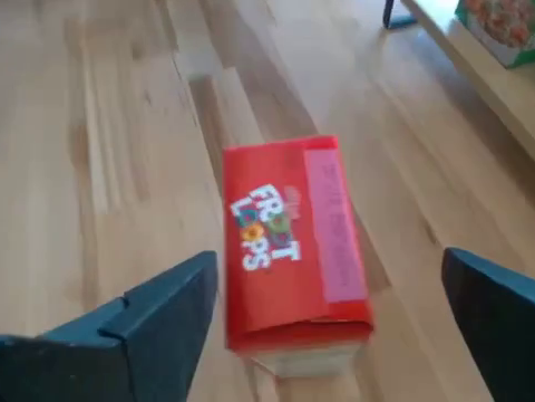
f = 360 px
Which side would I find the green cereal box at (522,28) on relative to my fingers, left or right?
right
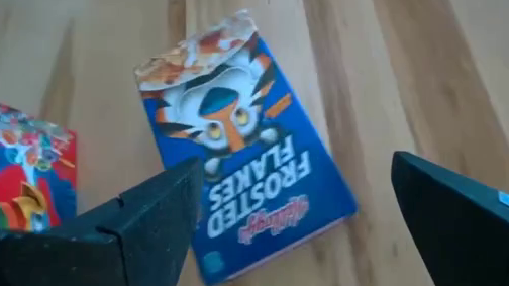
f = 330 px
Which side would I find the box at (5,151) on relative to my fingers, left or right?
left
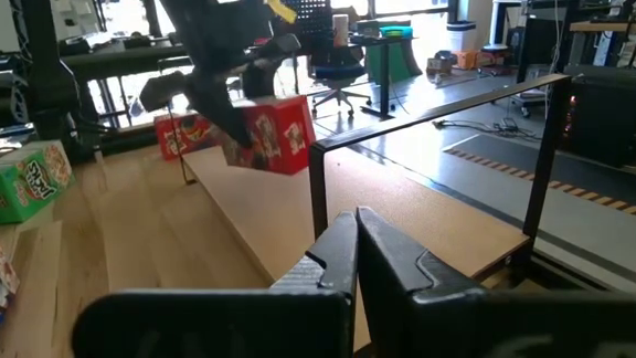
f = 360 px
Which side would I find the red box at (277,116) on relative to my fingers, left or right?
left
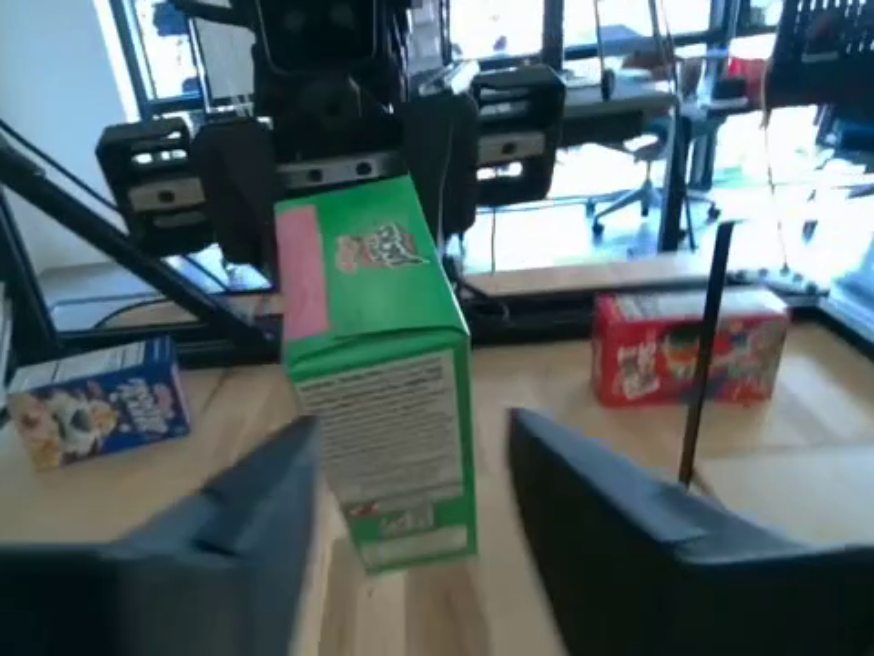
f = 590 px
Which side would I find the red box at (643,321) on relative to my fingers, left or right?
right
